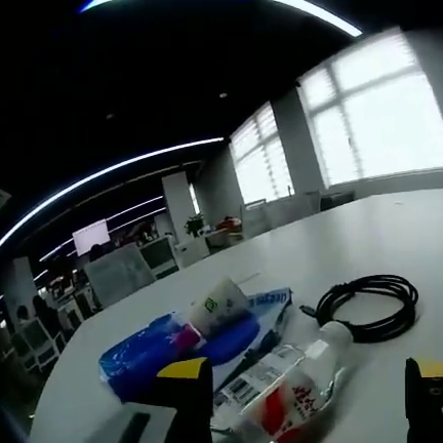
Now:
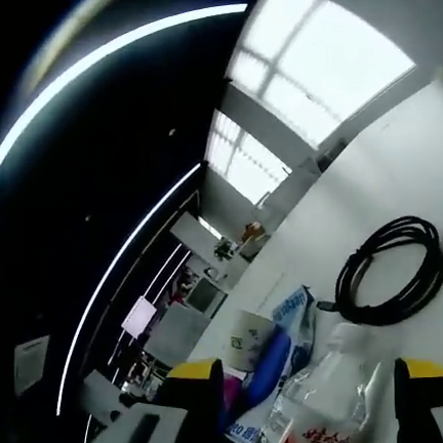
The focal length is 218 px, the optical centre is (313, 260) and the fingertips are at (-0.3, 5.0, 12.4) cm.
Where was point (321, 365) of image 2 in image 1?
[314, 344]
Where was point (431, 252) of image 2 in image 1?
[406, 308]
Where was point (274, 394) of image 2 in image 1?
[237, 360]
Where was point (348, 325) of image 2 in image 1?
[338, 324]
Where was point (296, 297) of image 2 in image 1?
[278, 295]
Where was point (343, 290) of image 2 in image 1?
[324, 306]
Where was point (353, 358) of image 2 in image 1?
[335, 350]
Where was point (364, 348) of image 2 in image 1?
[344, 346]
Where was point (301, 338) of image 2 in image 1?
[275, 327]
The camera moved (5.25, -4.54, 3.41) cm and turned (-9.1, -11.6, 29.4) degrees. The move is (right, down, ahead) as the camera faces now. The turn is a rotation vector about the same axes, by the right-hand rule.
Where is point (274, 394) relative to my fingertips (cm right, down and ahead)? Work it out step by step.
Match in image 1: (237, 360)
Lens distortion: too large to triangulate
Depth ≈ 19.0 cm
Right of the camera ≈ -4.0 cm
Down from the camera ≈ 13.6 cm
From the fingertips = (right, down, depth) - fingertips = (-4.0, 13.6, 19.0) - (-0.3, 5.0, 12.4) = (-3.7, 8.6, 6.6) cm
If I closed now, would that point be between the fingertips? no
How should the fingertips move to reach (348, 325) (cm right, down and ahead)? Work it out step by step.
Match in image 1: (338, 324)
Lens distortion: small
Corrected for the turn = (338, 324) rotated by (9.1, 11.6, -29.4) degrees = (402, 259)
Shift in y = 259 - 325 = -66 px
Pixels from centre = 259 - 260 = -1 px
Depth = (focal length × move down - pixels from centre × move ahead) / shift = (218 × (-4.54) - (-1) × 3.41) / (-66) = (-989.72 - (-3.41)) / (-66) = -986.31 / (-66) = 14.9 cm
Right of the camera ≈ 2.5 cm
Down from the camera ≈ 4.6 cm
From the fingertips = (right, down, depth) - fingertips = (2.5, 4.6, 14.9) - (-0.3, 5.0, 12.4) = (2.8, -0.4, 2.5) cm
If I closed now, would that point be between the fingertips? no
